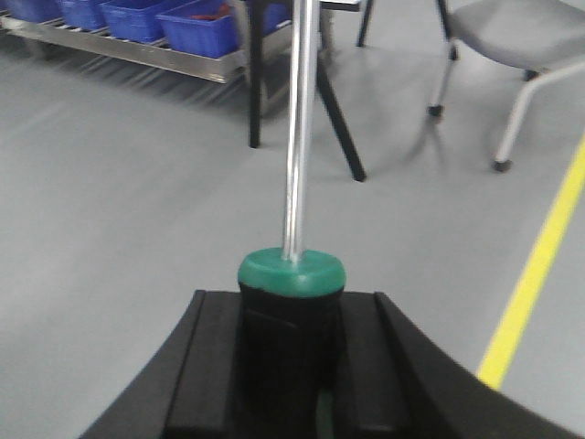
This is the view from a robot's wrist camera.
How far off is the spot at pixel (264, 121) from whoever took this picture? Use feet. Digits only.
7.1
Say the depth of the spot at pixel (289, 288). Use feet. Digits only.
0.3
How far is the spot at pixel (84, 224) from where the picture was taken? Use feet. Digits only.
6.0
